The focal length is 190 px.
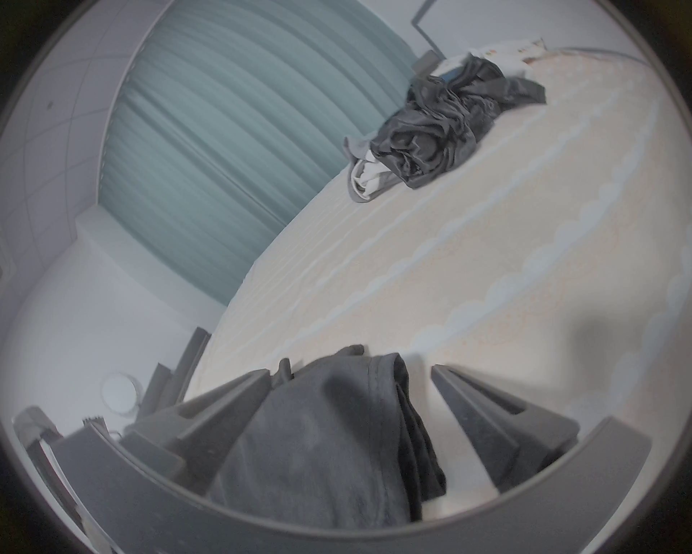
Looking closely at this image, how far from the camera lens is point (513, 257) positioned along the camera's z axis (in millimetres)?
92

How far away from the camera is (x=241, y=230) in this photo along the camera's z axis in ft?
5.45

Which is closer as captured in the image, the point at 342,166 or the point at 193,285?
the point at 342,166

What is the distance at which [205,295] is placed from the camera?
7.205 ft

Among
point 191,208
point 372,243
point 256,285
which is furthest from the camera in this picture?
point 191,208

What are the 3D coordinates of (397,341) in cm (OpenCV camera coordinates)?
(3.6, 4.4, 12.5)

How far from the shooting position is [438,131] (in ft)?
0.58

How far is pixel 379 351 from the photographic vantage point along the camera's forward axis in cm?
13.0

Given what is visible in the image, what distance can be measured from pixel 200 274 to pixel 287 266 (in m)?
2.21

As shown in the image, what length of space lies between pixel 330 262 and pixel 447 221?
0.612 ft

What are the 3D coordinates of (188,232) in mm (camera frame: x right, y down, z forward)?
(-1684, -488, 1607)

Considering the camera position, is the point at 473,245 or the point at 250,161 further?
the point at 250,161

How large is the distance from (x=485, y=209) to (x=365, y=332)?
14.5 cm

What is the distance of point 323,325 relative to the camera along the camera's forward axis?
0.20m

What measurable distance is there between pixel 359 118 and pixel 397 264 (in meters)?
1.47

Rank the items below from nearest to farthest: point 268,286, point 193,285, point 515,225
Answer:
point 515,225 → point 268,286 → point 193,285

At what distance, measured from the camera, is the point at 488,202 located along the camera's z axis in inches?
5.12

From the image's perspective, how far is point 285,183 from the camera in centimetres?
140.3

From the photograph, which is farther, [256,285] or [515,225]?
[256,285]

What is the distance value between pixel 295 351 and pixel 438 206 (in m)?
0.23

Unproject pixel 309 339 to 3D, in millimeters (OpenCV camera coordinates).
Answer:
(-41, 71, 205)

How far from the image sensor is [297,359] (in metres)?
0.20

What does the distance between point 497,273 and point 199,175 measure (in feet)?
6.73
